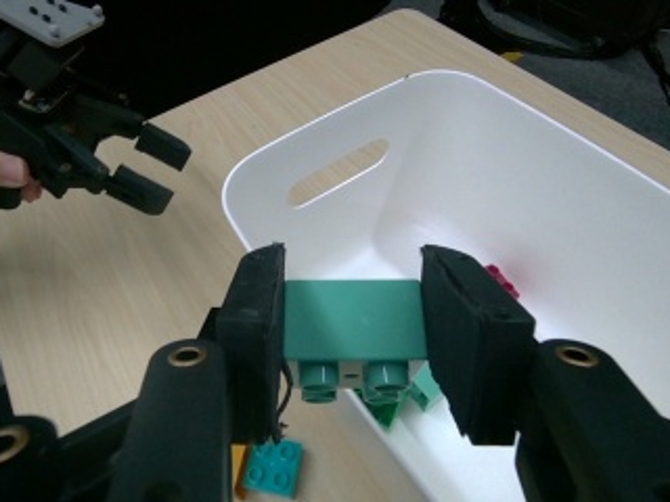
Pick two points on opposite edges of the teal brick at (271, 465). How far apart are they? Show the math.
True size ~ 3.1 cm
Endpoints: (248, 461), (298, 471)
Size in the image = sqrt((298 - 248)**2 + (471 - 461)**2) = 51 px
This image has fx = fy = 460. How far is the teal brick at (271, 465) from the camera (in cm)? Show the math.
Depth = focal length * true size / size in the image = 460 * 3.1 / 51 = 28.0 cm
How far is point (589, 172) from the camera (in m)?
0.247
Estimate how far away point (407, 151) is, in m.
0.332
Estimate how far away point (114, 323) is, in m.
0.373
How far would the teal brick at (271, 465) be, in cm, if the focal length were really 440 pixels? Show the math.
Depth = focal length * true size / size in the image = 440 * 3.1 / 51 = 26.7 cm
